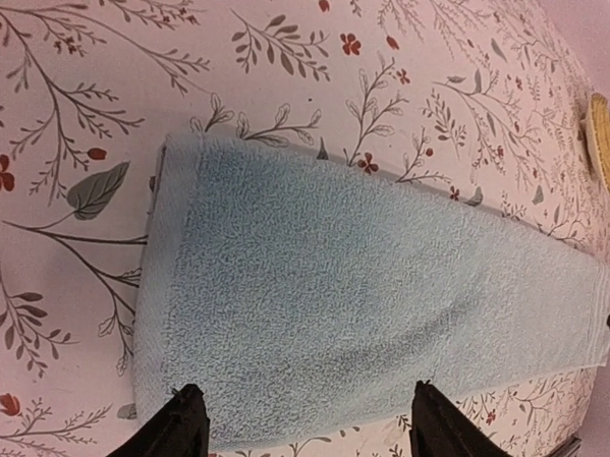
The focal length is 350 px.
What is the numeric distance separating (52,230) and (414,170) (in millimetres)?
210

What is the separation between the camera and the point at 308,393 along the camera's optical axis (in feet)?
0.572

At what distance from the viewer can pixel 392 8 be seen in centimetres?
21.8

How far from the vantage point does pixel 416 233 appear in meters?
0.210

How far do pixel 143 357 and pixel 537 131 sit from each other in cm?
41.8

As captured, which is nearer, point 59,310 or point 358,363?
point 59,310

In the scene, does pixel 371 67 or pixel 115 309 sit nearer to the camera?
pixel 115 309

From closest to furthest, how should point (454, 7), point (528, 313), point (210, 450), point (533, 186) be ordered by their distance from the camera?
point (210, 450) < point (454, 7) < point (528, 313) < point (533, 186)

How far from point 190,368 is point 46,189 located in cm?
10.4

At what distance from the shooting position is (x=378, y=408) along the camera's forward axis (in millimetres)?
198

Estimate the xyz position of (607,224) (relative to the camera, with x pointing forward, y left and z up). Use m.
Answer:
(0.486, -0.574, 0.008)

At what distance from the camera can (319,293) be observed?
0.178 m

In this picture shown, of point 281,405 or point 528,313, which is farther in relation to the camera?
point 528,313

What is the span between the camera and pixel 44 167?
0.120m

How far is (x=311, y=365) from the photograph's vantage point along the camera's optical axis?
17.5cm

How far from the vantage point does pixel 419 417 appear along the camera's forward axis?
0.287ft

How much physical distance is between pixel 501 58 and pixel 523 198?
0.488 feet

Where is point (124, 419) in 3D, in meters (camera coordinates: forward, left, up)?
(0.133, 0.086, -0.091)

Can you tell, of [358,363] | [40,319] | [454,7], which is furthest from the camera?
[454,7]

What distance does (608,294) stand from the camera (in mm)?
442

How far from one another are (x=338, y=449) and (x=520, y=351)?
214mm

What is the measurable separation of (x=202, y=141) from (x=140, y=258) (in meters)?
0.060

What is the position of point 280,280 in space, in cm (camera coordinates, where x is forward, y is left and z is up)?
(16.8, 1.2, -2.5)
